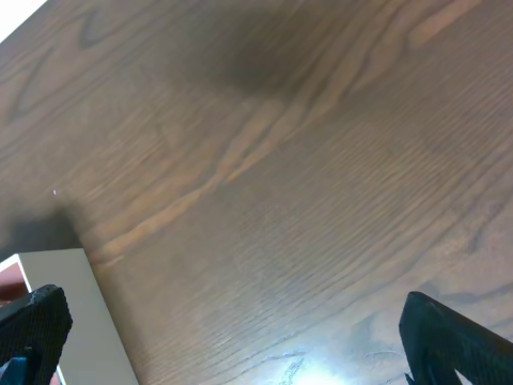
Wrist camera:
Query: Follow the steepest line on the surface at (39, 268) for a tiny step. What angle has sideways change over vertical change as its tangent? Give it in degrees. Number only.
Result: 1
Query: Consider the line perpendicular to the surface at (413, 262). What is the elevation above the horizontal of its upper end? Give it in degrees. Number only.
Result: 90
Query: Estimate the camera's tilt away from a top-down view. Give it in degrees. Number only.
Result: 12
